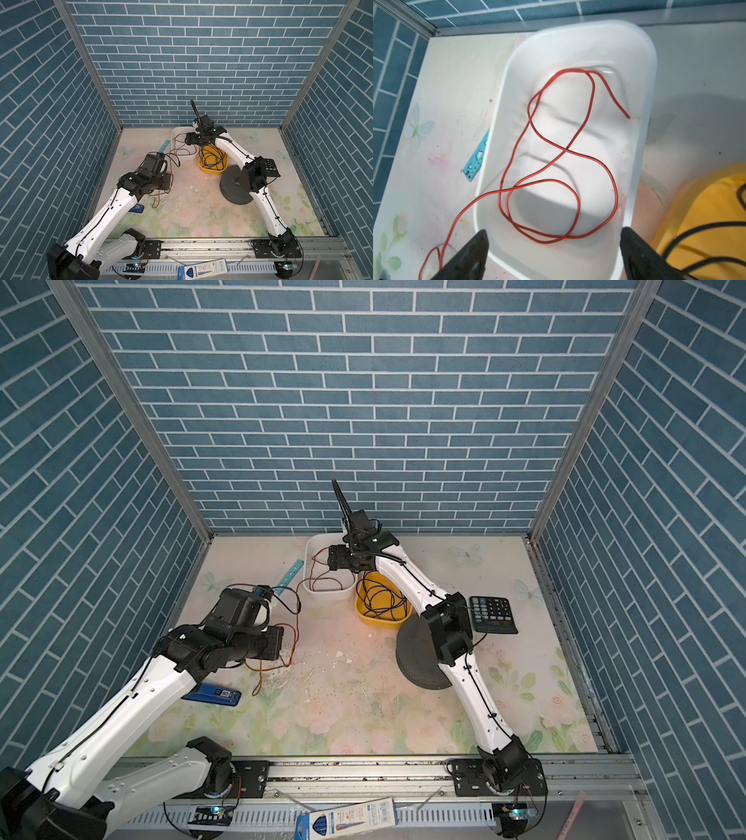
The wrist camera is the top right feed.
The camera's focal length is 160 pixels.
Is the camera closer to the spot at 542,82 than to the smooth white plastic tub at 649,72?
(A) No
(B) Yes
(A) No
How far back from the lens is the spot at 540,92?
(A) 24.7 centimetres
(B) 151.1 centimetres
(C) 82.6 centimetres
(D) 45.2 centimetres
(A) 24.7 centimetres
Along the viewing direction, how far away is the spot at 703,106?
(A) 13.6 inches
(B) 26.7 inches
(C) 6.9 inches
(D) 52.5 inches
(C) 6.9 inches
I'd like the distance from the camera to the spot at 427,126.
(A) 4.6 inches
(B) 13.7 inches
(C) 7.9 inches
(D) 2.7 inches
(B) 13.7 inches
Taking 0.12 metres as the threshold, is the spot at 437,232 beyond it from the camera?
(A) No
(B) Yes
(B) Yes
